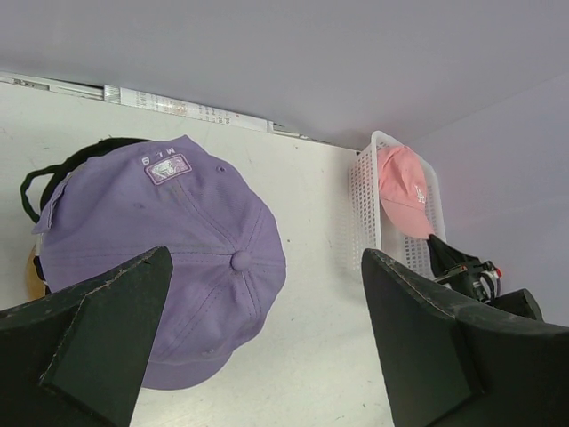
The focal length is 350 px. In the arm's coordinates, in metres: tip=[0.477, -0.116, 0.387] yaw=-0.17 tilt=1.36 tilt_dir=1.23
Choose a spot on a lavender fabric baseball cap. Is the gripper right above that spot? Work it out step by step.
Lavender fabric baseball cap: pixel (135, 199)
Where the gripper would land: (79, 327)
Error right in the image ≈ -0.029 m (measured in the arm's xy plane; from this camera angle, the point appears right of the landing spot)
Error up in the image ≈ 0.058 m
Image right, in the arm's axes = (cos(yaw), sin(yaw)) = (cos(-0.17), sin(-0.17)) = (0.986, -0.169)
Image up, in the arm's axes = (-sin(yaw), cos(yaw)) = (0.169, 0.986)
Move = error right * image right + error up * image up = -0.029 * (0.986, -0.169) + 0.058 * (0.169, 0.986) = (-0.019, 0.062) m
Target = tip + move = (0.477, -0.116) + (-0.019, 0.062) = (0.458, -0.054) m
Distance to move = sqrt((-0.019)^2 + 0.062^2) = 0.065 m
Lined up (within 0.02 m)? 0.065 >= 0.02, so no
